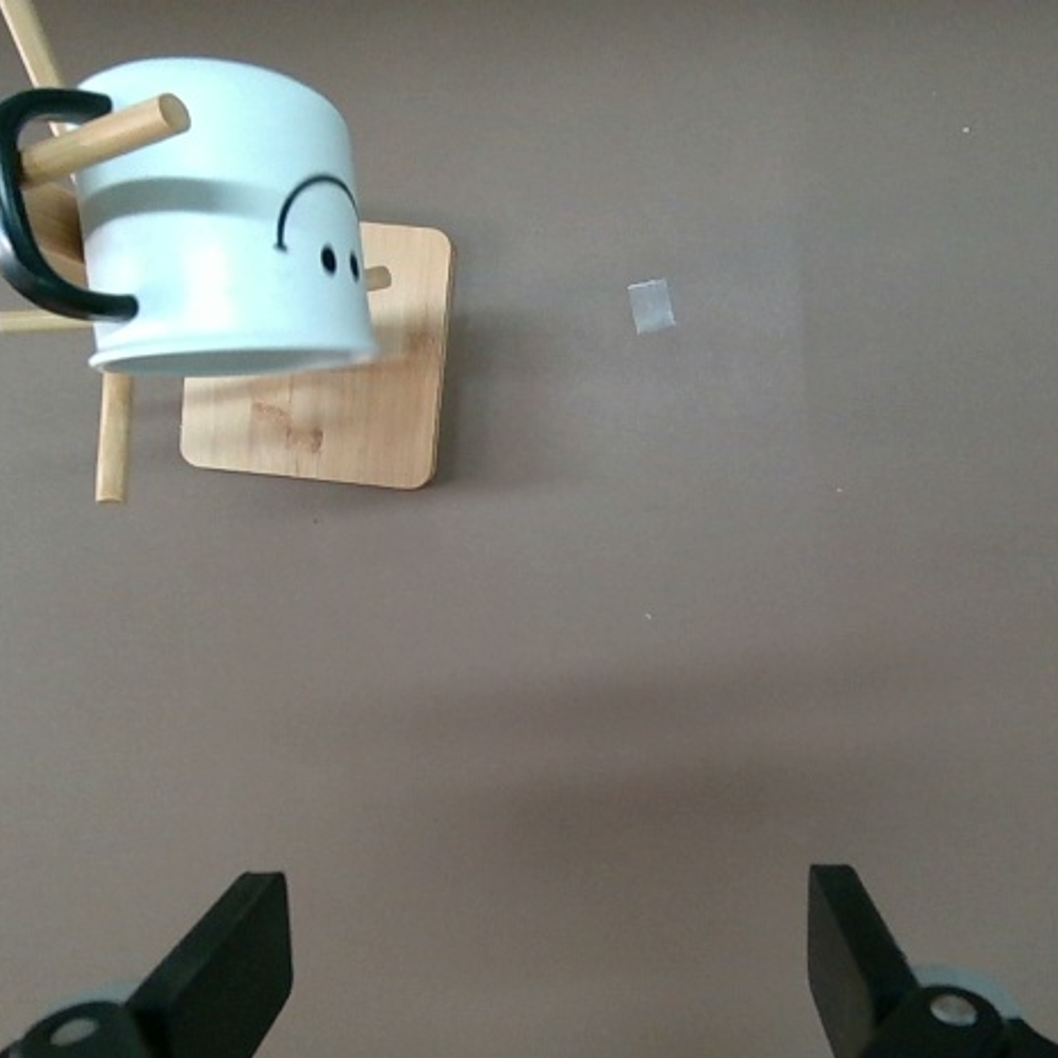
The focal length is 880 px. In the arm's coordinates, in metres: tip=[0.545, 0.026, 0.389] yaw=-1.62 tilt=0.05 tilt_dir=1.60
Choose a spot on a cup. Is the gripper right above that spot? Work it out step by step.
Cup: pixel (221, 228)
Going straight down, the gripper lands at: (627, 596)
Offset right in the image ≈ -0.108 m
Offset up in the image ≈ 0.153 m
Image right, in the arm's axes = (cos(yaw), sin(yaw)) = (cos(-1.62), sin(-1.62)) = (-0.049, -0.999)
Image up, in the arm's axes = (-sin(yaw), cos(yaw)) = (0.999, -0.049)
Move = offset right * image right + offset up * image up = -0.108 * (-0.049, -0.999) + 0.153 * (0.999, -0.049) = (0.158, 0.100) m
Goal = tip + move = (0.545, 0.026) + (0.158, 0.100) = (0.703, 0.126) m
Length of the move = sqrt(0.158^2 + 0.100^2) = 0.187 m
Lined up (within 0.02 m)? 0.187 >= 0.02, so no
